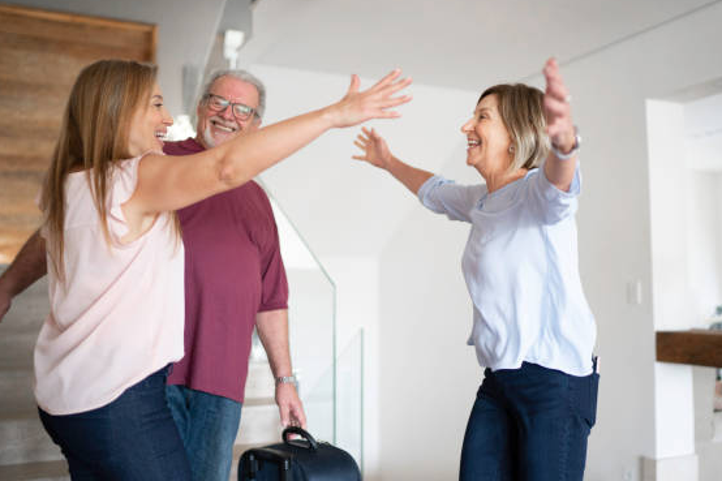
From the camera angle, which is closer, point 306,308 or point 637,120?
point 306,308

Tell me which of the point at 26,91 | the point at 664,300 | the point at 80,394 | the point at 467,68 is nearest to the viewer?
the point at 80,394

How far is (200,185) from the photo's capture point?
3.96ft

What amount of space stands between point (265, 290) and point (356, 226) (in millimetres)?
3649

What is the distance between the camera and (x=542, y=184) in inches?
53.8

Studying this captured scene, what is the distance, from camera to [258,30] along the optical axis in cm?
393

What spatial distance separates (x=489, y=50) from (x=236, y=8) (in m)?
1.42

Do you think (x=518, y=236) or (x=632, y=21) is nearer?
(x=518, y=236)

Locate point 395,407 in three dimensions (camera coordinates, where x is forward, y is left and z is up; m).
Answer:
(5.82, -0.27, -1.32)

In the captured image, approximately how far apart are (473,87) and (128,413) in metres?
4.16

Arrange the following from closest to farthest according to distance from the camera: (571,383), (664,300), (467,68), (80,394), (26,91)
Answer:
(80,394), (571,383), (664,300), (467,68), (26,91)

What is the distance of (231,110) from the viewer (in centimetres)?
199

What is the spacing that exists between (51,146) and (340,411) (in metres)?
3.38

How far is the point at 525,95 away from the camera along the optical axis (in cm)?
169

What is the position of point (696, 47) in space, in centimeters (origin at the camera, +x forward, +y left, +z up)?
(355, -164, 94)

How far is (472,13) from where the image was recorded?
3545mm

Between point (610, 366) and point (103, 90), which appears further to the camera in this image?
point (610, 366)

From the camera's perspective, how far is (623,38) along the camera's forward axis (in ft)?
13.0

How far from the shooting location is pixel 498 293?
1.57 meters

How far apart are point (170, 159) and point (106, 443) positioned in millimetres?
477

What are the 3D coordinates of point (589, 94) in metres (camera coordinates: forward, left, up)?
(4.23, -1.33, 0.85)

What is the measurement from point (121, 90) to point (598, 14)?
2891 millimetres

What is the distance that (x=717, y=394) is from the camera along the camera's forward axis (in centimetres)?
432
